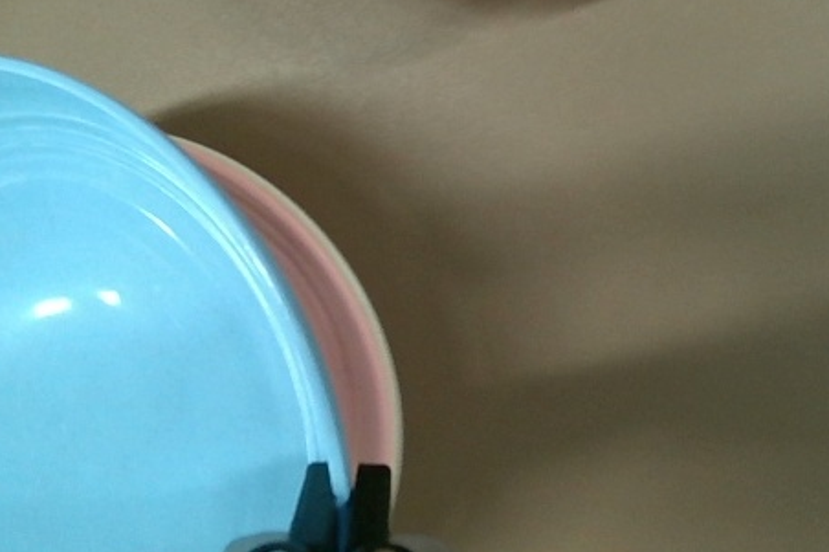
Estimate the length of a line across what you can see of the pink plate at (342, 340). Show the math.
Real size ≈ 10.7 cm
Opposite edges: (244, 168), (401, 467)
Size in pixels = sqrt((401 - 244)^2 + (467 - 168)^2) = 338 px
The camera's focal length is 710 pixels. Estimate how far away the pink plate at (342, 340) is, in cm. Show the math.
Distance from the camera = focal length * real size / size in pixels = 710 * 10.7 / 338 = 22.5 cm
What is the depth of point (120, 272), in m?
0.172
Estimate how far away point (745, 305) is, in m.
0.227
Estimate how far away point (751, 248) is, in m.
0.224
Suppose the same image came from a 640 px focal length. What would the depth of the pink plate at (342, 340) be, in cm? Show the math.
Distance from the camera = focal length * real size / size in pixels = 640 * 10.7 / 338 = 20.3 cm
